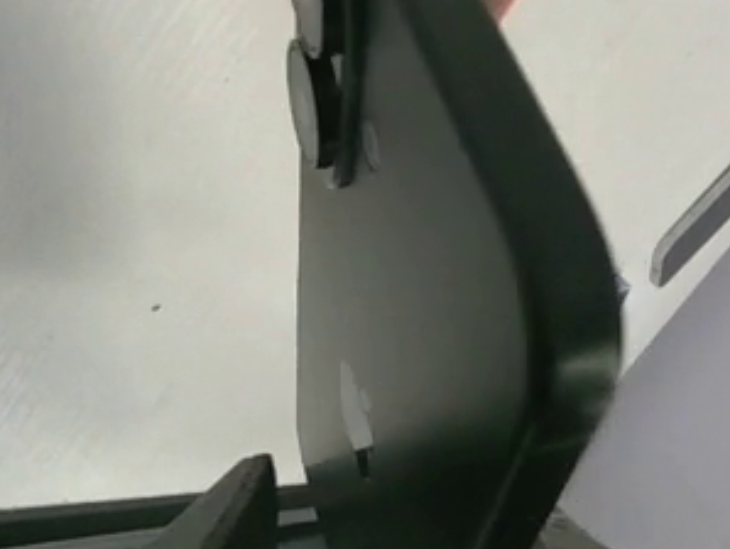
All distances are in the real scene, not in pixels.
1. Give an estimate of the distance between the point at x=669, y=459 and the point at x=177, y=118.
Approx. 74.7 centimetres
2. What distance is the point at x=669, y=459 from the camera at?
Approx. 86.5 centimetres
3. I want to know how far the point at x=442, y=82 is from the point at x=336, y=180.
Approx. 4.3 centimetres
